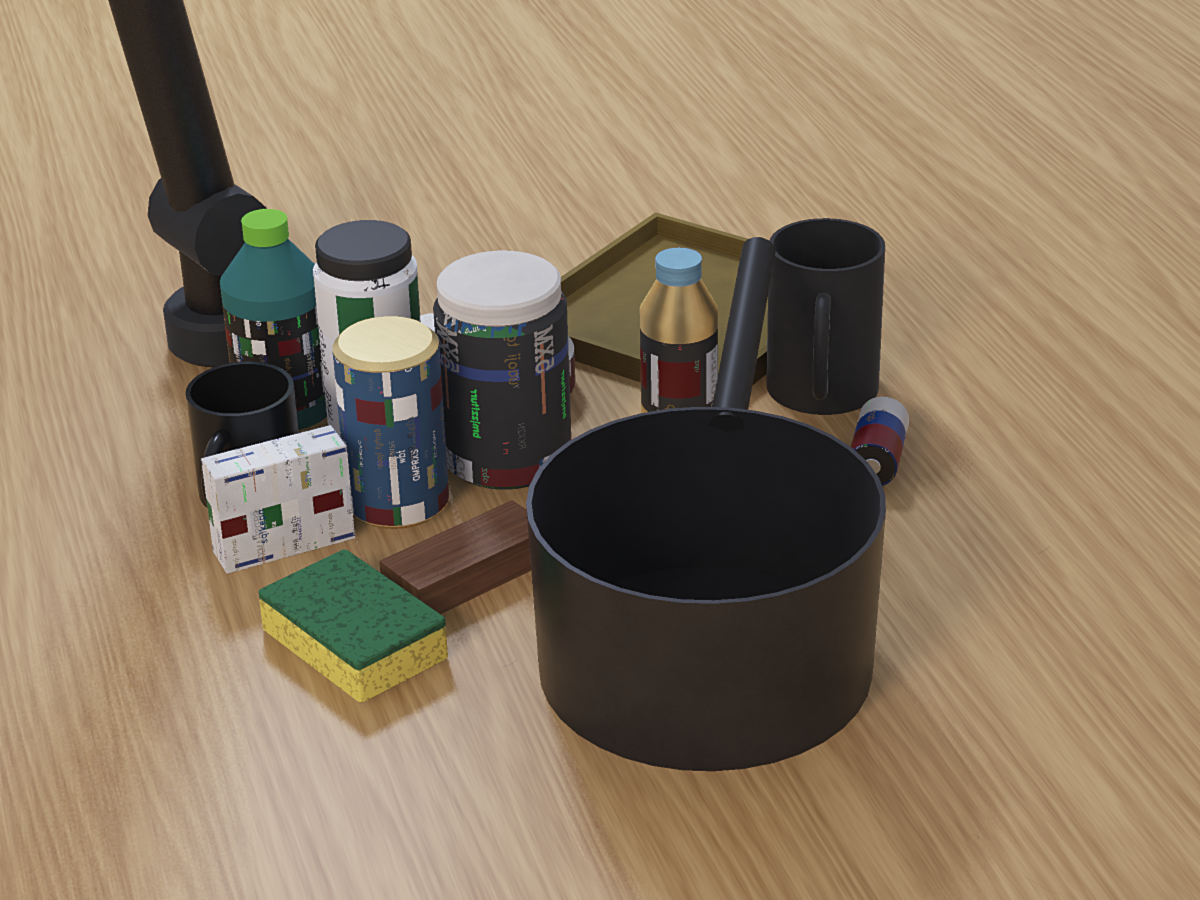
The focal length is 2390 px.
### Could you estimate how far the bottle @ column 678, row 335 is from the camera (feet)? No need to be exact.
5 feet.

### Could you estimate how far the block @ column 464, row 559 is from the camera (feet)? No need to be exact.
5 feet.

### Could you estimate how far point column 757, row 748 is from the camera (feet)? No need to be exact.
4 feet.

### Could you estimate how far the pot @ column 708, row 540 is from the camera (feet)? No need to be exact.
5 feet.

### Could you estimate how far the sponge @ column 353, row 624 is from the camera (feet)? No need to be exact.
5 feet.

### Could you estimate how far point column 643, row 126 is from the camera (feet)? No need to be exact.
7 feet.

### How far into the scene is point column 314, row 542, counting from the camera (feet)? No need to be exact.
5 feet.

### Point column 707, row 66 or point column 394, row 672: which one is nearer the camera?
Point column 394, row 672.

